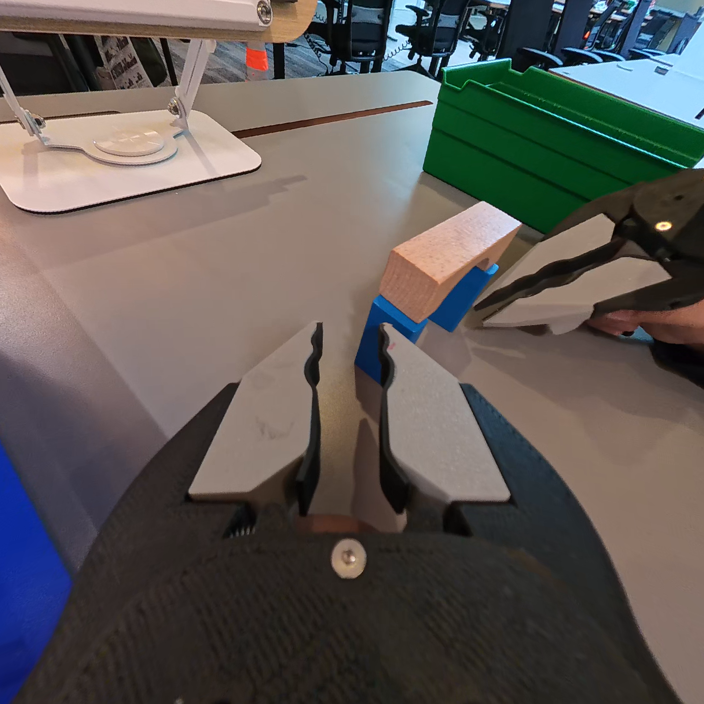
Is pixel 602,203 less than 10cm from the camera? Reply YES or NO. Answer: NO.
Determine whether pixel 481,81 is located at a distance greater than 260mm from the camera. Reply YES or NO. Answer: YES.
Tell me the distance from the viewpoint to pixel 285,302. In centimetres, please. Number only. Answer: 23.0
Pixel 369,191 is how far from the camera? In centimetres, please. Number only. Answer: 35.0
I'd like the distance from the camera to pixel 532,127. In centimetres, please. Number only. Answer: 30.1
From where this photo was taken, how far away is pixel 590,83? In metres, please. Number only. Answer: 1.255
